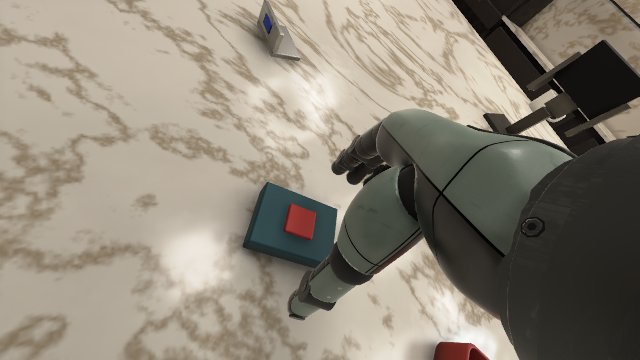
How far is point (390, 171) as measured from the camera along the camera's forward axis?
9.3 cm

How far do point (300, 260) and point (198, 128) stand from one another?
0.546 ft

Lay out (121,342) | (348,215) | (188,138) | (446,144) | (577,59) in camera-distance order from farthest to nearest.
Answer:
1. (577,59)
2. (188,138)
3. (121,342)
4. (348,215)
5. (446,144)

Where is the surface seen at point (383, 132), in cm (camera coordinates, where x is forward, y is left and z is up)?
(12.3, -3.2, 2.4)

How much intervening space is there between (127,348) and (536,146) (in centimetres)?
23.1

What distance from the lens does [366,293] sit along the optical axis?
25.7 centimetres

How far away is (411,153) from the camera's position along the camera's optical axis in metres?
0.091

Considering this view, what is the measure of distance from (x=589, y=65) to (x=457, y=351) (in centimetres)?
71.0

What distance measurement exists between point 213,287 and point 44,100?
20.1 centimetres

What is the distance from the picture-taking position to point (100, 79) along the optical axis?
0.736ft

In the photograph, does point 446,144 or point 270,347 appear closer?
point 446,144

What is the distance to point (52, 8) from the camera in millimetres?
233

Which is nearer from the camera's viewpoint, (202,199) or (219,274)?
(219,274)

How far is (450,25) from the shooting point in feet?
3.374

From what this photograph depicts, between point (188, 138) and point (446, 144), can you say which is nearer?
point (446, 144)

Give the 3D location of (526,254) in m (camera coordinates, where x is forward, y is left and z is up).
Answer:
(0.045, -0.038, -0.014)

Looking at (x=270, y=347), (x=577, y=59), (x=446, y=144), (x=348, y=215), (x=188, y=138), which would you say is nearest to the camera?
(x=446, y=144)

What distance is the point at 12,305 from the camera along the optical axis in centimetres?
14.2

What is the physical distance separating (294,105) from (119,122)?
19.2 cm

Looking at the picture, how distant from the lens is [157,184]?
0.681 feet

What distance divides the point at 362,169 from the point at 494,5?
8.465 feet

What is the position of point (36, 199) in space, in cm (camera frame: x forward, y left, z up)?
(16.7, 19.3, -1.3)

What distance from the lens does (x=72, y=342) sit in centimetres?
14.6
